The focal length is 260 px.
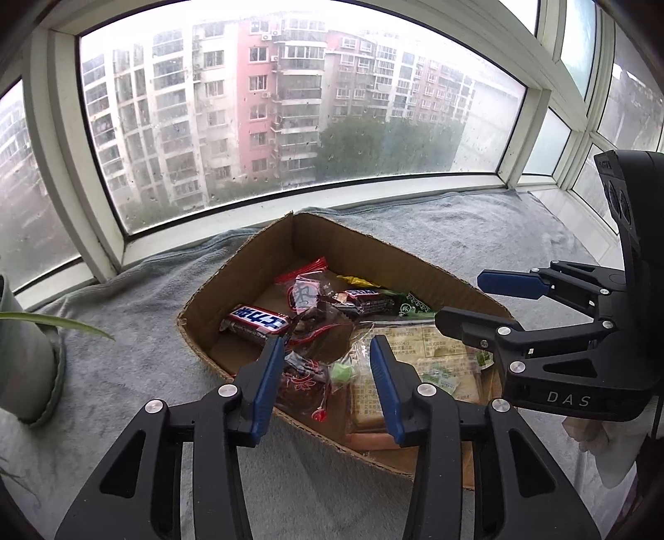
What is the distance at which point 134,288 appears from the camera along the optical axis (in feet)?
0.796

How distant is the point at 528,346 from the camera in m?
0.084

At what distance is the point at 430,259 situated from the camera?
322mm

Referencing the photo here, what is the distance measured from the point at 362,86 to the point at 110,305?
1.390 ft

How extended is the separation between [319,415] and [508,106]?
0.700m

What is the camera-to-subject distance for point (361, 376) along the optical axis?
0.574ft

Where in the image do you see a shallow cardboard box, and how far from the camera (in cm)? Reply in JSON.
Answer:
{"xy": [249, 266], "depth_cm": 22.8}

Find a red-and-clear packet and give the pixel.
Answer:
(299, 378)

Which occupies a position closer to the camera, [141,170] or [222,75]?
[222,75]

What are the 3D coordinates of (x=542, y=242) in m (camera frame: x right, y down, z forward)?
(0.466, -0.073, 0.403)

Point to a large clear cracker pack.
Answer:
[415,353]

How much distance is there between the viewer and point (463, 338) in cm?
12.1

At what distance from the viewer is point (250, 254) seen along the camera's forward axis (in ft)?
0.734

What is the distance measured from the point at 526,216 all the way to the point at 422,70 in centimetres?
42.3

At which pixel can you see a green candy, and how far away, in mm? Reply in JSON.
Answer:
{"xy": [342, 374], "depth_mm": 174}

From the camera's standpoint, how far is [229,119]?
0.239 meters

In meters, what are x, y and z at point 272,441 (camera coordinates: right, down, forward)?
(-0.042, 0.129, 0.167)

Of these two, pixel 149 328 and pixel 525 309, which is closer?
pixel 149 328

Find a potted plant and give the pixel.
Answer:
(25, 366)

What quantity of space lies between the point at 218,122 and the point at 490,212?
1.661 feet

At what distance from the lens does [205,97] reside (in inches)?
8.05

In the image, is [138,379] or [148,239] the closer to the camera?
[138,379]
